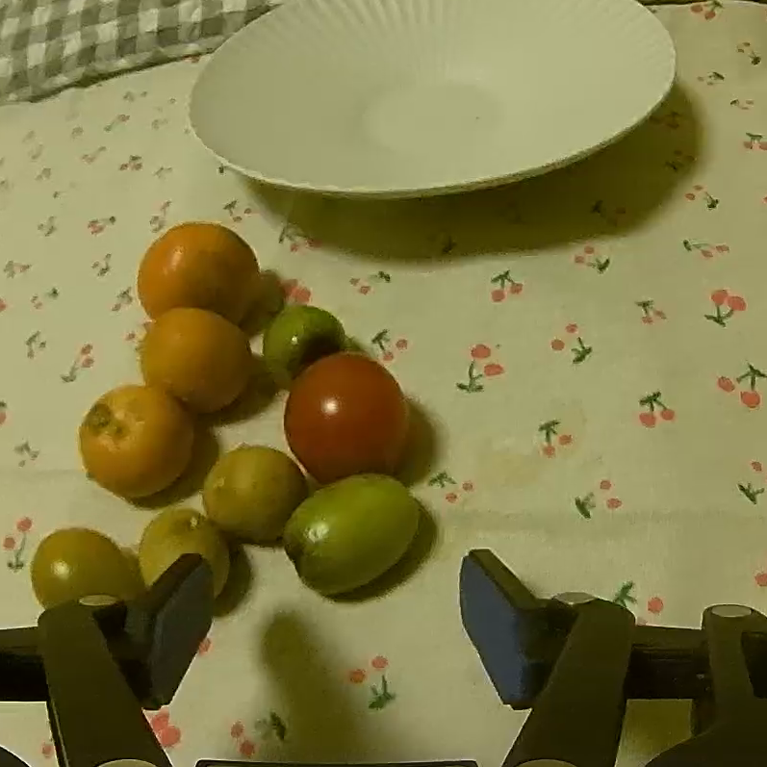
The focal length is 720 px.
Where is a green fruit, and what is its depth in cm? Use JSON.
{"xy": [350, 533], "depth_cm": 17.0}
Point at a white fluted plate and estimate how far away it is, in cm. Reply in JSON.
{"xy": [579, 17], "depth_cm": 29.2}
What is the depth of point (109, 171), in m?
0.349
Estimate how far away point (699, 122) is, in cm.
27.3
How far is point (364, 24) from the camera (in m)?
0.334
